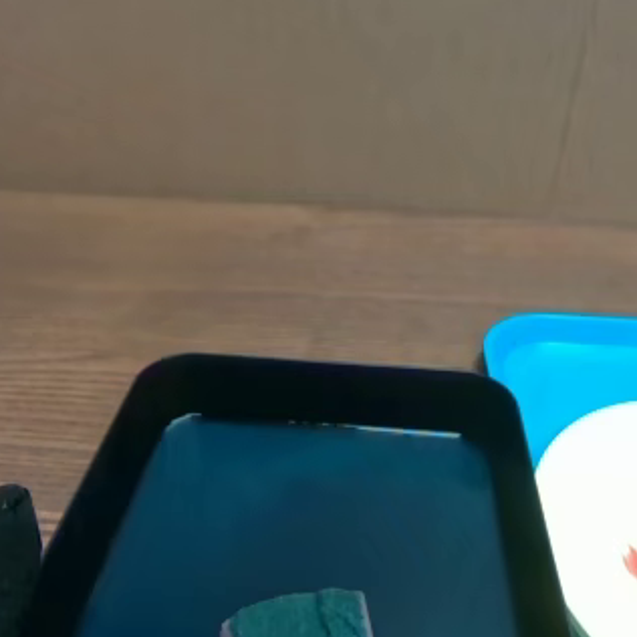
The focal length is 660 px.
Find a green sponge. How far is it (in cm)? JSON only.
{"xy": [303, 621], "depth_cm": 22.4}
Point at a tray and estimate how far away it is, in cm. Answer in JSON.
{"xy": [581, 361], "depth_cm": 41.4}
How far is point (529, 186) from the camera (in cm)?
60.8
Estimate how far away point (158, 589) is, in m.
0.261
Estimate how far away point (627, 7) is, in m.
0.531
